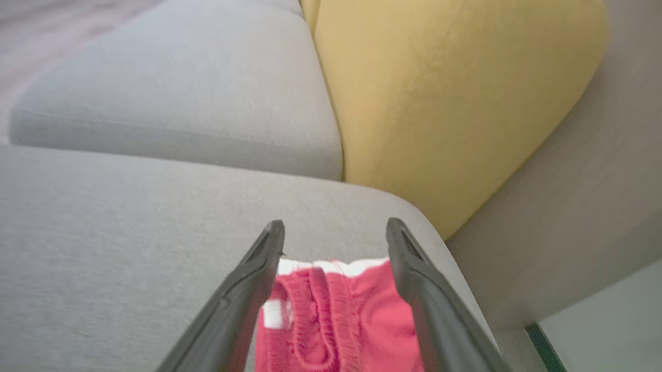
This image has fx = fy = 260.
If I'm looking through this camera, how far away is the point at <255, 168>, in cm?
44.8 cm
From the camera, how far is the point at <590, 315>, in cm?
51.2 cm
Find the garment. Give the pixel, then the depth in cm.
<336, 320>, 16.6 cm
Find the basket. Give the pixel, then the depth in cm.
no basket in view
